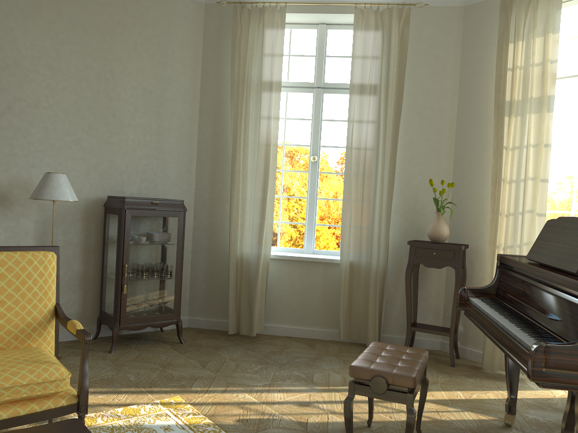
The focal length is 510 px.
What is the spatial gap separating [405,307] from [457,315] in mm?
546

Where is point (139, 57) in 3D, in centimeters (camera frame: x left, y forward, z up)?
(148, 509, 158)

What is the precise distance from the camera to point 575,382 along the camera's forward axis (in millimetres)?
2070

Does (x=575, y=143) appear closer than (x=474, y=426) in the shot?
No

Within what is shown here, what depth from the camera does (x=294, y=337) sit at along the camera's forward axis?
17.8ft

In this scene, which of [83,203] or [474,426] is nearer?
[474,426]

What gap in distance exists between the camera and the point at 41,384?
7.85ft

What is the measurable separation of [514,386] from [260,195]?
2878 millimetres

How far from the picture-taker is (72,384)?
12.3 feet

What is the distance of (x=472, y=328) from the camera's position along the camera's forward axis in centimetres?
499

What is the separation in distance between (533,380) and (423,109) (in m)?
3.62

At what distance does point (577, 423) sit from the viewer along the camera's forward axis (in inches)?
108

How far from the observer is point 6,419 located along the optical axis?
2296 millimetres

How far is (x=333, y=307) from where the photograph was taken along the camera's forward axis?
539 centimetres

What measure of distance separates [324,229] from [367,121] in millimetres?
1283

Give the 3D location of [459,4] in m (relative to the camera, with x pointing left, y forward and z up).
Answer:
(-1.71, 5.15, 2.13)

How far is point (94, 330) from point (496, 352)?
12.3ft

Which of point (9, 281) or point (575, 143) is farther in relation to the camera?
point (575, 143)

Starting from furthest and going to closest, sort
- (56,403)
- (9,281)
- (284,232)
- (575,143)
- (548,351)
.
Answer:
(284,232) → (575,143) → (9,281) → (56,403) → (548,351)

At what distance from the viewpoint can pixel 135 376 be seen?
3991 millimetres

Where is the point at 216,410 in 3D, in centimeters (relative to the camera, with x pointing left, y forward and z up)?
(49, 344, -130)

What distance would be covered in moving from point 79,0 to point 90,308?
288cm

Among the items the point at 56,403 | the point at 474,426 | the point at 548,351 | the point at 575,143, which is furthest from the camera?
the point at 575,143
